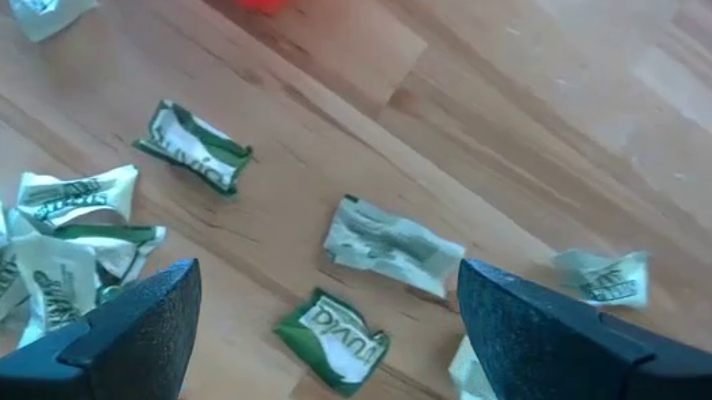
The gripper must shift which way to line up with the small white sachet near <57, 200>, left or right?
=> From what I can see, left.
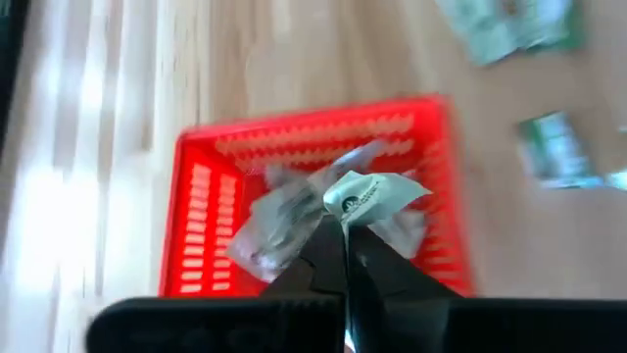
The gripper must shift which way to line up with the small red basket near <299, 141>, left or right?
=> From what I can see, left.
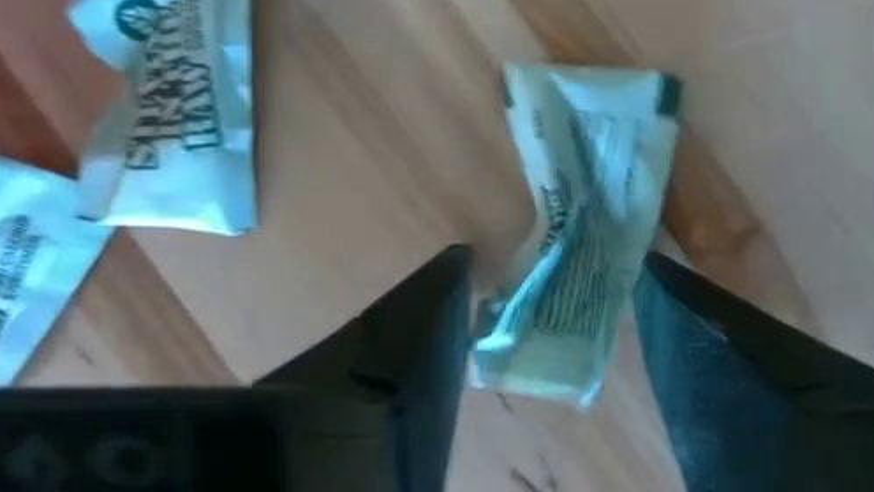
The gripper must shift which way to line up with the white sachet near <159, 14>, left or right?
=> From what I can see, left.
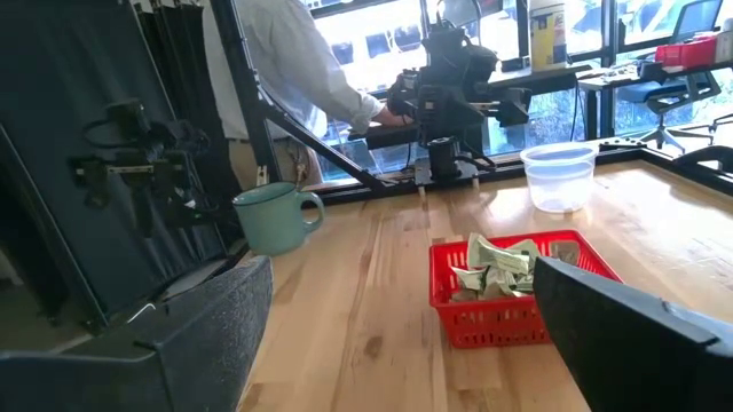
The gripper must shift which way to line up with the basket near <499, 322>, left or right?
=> From what I can see, right.
